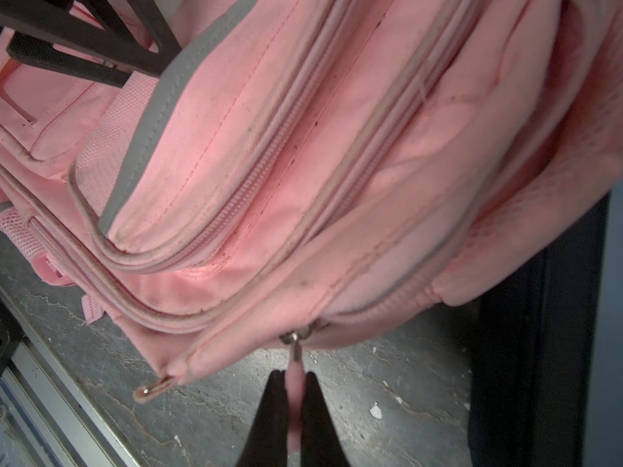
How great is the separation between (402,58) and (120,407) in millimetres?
308

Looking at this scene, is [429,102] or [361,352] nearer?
[429,102]

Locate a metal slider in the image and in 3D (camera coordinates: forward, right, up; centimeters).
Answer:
(293,337), at (8.7, -0.7, -3.3)

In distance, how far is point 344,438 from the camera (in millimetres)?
179

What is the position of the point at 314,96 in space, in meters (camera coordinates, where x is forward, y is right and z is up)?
(0.099, 0.001, 0.049)

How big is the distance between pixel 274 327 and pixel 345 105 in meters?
0.08

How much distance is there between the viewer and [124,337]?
0.734ft

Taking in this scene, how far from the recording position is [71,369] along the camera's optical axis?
0.765ft

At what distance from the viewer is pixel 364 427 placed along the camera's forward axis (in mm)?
177

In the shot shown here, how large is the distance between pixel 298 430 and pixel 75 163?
0.18m

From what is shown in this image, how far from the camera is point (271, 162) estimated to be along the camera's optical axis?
10.1cm

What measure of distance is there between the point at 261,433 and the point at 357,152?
0.273 feet

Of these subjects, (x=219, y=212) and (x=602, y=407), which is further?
(x=602, y=407)

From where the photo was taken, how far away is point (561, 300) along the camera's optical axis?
0.13 metres

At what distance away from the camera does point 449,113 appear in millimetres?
91

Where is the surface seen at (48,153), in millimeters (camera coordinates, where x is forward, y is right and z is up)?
(173, -188, 53)

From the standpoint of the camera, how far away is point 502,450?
13.4 centimetres

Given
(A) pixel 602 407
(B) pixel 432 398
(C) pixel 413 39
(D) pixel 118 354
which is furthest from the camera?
(D) pixel 118 354
